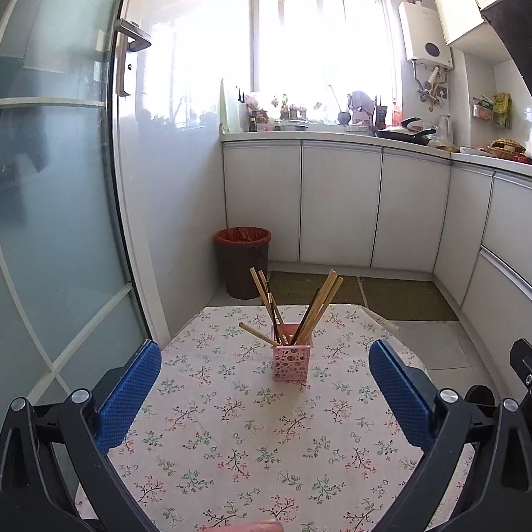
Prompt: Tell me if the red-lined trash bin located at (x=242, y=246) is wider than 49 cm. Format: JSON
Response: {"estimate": false}

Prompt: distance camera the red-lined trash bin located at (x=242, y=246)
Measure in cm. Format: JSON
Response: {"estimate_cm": 108.8}

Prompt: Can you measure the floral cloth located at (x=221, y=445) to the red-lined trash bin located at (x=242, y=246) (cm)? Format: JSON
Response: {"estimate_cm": 83.9}

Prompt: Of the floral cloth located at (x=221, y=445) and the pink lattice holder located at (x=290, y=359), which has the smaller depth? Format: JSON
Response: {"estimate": "floral cloth"}

